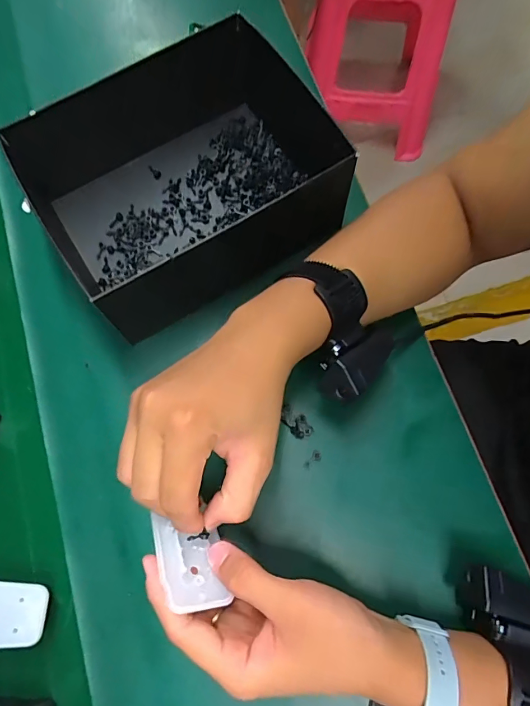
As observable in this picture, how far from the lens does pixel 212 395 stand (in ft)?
0.758

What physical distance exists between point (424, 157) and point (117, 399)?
144.3 centimetres

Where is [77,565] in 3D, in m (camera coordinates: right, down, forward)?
(-0.148, 0.169, 0.317)

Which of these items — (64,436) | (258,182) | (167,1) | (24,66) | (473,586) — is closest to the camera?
(473,586)

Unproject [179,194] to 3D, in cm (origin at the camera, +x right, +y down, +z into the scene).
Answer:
(-8.4, -15.2, 43.9)

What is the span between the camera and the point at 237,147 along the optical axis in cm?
45.9

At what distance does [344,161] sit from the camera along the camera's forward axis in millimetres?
346

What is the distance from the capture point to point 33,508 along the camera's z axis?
13.65 inches

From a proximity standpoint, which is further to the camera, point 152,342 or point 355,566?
point 152,342

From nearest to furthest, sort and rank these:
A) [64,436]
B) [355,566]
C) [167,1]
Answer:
[355,566], [64,436], [167,1]

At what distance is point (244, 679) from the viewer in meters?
0.212

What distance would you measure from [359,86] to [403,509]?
1.789m

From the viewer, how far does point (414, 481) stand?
1.129 feet

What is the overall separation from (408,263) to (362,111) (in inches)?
49.75

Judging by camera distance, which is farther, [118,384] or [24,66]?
[24,66]

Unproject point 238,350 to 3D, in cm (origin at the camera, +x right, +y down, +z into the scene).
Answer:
(-1.6, 0.0, 26.8)

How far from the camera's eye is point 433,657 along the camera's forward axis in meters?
0.236

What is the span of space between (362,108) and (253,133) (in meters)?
1.071

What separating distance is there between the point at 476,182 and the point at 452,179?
0.021 metres

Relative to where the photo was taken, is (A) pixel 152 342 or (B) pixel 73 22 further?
(B) pixel 73 22

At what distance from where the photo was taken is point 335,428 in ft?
1.165

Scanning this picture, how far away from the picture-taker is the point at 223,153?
0.456 m
